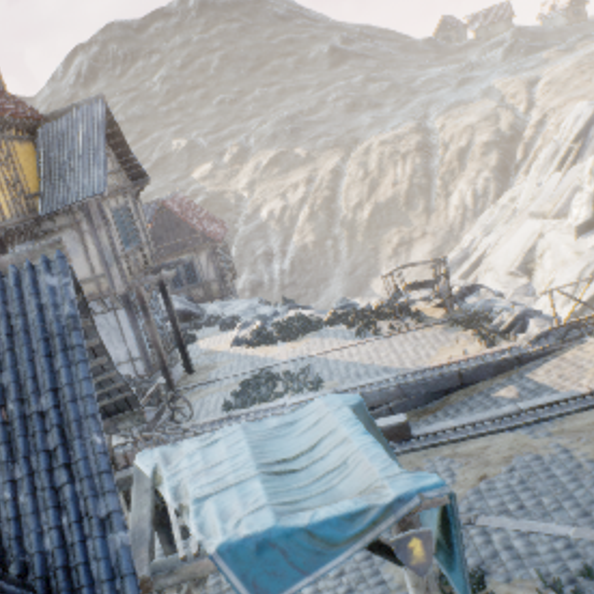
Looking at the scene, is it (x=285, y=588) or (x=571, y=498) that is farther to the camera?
(x=571, y=498)

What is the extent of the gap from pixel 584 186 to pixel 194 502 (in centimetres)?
4322

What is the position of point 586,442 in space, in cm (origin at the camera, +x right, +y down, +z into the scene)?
(508, 266, 1365)

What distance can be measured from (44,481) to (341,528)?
9.70 feet

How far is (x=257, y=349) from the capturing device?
25477mm

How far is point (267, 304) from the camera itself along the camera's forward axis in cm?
3138

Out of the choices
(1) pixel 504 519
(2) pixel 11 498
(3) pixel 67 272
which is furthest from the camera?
(1) pixel 504 519

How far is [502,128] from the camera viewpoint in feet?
231

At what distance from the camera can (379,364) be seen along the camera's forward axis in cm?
2050

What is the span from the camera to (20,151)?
65.0 feet

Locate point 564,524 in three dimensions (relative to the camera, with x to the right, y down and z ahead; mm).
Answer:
(3941, 3475, 11372)

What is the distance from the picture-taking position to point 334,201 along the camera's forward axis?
238 ft

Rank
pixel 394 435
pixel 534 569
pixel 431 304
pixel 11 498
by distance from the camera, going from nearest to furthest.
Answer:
pixel 11 498 < pixel 534 569 < pixel 394 435 < pixel 431 304

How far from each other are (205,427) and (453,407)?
21.1 feet

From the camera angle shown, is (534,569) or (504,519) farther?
(504,519)

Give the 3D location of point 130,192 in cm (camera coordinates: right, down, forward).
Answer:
(-599, -369, 2378)

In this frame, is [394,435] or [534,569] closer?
[534,569]

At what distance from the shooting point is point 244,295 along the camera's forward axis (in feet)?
206

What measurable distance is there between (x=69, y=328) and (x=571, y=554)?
26.1 feet

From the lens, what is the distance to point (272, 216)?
7296 centimetres

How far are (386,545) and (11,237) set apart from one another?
596 inches

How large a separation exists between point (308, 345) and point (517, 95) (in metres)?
60.9

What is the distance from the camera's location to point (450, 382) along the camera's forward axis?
60.7 feet
